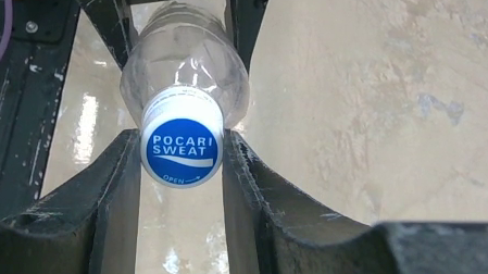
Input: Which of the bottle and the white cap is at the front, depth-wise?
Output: the white cap
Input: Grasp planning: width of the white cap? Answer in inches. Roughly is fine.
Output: 1 inch
